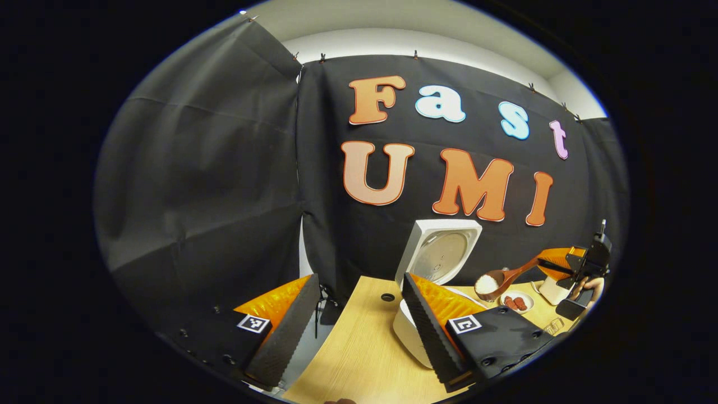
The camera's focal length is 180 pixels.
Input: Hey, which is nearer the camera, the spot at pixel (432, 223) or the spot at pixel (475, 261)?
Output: The spot at pixel (432, 223)
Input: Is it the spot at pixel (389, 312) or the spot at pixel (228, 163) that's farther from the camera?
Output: The spot at pixel (389, 312)
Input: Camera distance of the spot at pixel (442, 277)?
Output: 467 mm
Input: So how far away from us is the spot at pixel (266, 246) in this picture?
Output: 655 mm
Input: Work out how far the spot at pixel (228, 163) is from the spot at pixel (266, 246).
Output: 403 mm
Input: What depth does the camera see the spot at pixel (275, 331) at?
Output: 62 mm
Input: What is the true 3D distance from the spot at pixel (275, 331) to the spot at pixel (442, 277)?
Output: 535 mm
